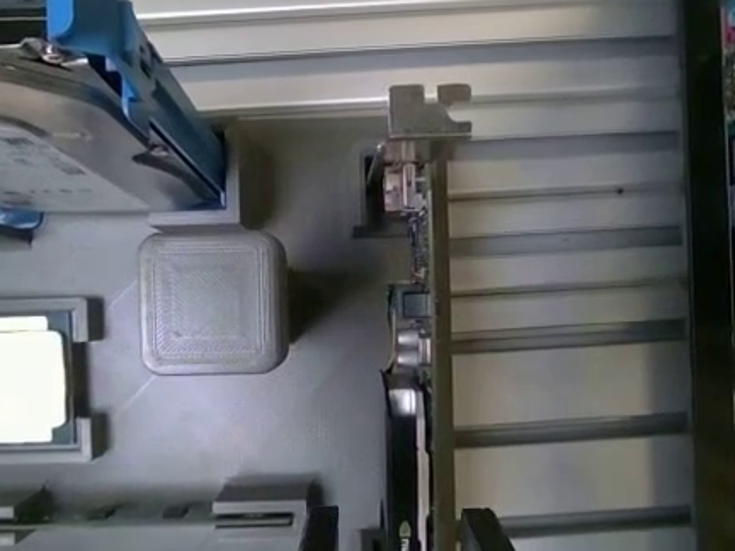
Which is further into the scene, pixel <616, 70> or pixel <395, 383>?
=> pixel <616, 70>
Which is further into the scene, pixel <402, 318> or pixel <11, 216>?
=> pixel <11, 216>
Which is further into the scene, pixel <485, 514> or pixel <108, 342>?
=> pixel <108, 342>
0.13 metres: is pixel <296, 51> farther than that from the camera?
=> Yes.
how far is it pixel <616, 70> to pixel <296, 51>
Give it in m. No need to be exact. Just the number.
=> 0.13
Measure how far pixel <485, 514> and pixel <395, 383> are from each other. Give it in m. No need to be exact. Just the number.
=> 0.06
